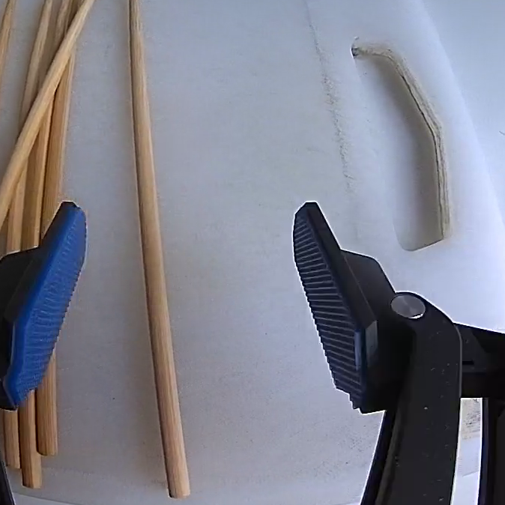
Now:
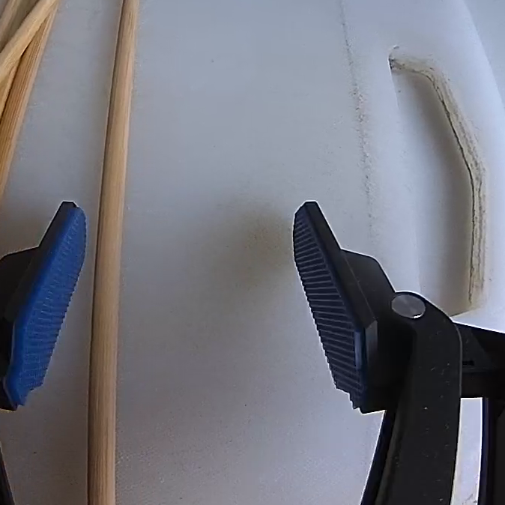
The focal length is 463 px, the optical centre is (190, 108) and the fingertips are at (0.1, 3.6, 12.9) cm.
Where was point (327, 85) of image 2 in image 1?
[302, 79]
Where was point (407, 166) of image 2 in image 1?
[374, 134]
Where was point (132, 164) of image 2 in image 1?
[158, 170]
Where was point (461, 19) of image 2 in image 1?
[414, 4]
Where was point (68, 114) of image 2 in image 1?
[101, 134]
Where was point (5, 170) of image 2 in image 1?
[59, 188]
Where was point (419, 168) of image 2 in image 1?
[385, 133]
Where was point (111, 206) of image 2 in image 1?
[147, 205]
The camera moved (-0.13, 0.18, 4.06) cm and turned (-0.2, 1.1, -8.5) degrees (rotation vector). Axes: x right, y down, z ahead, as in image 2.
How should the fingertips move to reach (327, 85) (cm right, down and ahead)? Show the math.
Same point in image 1: (302, 79)
Lens distortion: small
With the camera's turn undone = (302, 79) rotated by (0.2, -1.1, 8.5) degrees = (296, 94)
Shift in x = 296 - 327 = -31 px
Pixels from centre = 296 - 190 = 106 px
Depth = (focal length * move right - pixels from centre * move ahead) / shift = (463 * (-0.13) - 106 * 4.06) / (-31) = (-60.19 - 430.36) / (-31) = -490.55 / (-31) = 15.8 cm
Right of the camera = (x - centre x) * depth / focal length = (327 - 190) * 15.8 / 463 = 4.7 cm
Down from the camera = (y - centre y) * depth / focal length = (85 - 108) * 15.8 / 463 = -0.8 cm
Offset = (right, down, depth) - fingertips = (4.7, -0.8, 15.8) - (0.1, 3.6, 12.9) = (4.6, -4.4, 2.9) cm
Between the fingers? no
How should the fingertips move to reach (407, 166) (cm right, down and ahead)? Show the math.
Same point in image 1: (374, 134)
Lens distortion: too large to triangulate
Depth by eye: about 13.7 cm
Right of the camera: about 7.0 cm
Down from the camera: about 1.9 cm
Offset = (right, down, depth) - fingertips = (7.0, 1.9, 13.7) - (0.1, 3.6, 12.9) = (6.9, -1.7, 0.8) cm
Between the fingers? no
